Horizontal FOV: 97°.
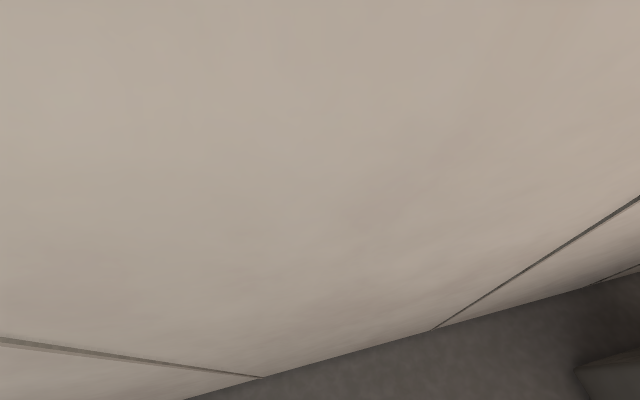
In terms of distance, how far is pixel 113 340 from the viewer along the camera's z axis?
373 millimetres

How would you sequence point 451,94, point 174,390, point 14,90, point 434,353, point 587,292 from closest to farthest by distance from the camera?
point 14,90
point 451,94
point 174,390
point 434,353
point 587,292

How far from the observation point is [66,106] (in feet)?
0.385

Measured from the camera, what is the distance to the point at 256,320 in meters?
0.460

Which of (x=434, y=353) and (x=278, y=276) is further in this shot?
(x=434, y=353)

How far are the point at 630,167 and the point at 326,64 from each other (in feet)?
1.263

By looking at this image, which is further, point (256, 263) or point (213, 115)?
point (256, 263)

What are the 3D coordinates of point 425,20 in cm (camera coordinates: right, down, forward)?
(4.6, -7.9, 12.4)

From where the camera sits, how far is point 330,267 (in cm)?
34.3

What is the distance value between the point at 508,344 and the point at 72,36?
5.463 feet

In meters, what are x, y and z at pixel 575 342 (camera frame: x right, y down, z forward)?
(1.146, 0.639, 1.266)

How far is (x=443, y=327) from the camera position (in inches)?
52.37

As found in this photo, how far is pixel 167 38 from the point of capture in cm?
10.6

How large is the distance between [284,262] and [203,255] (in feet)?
0.278

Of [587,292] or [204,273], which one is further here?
[587,292]

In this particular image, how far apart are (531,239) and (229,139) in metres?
0.502

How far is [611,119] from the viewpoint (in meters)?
0.223

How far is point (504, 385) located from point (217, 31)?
5.260 ft

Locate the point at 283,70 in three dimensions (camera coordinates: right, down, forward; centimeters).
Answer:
(-1.6, -5.8, 12.7)

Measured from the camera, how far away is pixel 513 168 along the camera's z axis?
250 mm

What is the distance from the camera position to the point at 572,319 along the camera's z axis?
1.318 m

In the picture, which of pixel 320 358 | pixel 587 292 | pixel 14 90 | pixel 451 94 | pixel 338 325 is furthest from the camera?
pixel 587 292

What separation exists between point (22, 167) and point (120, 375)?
603 millimetres
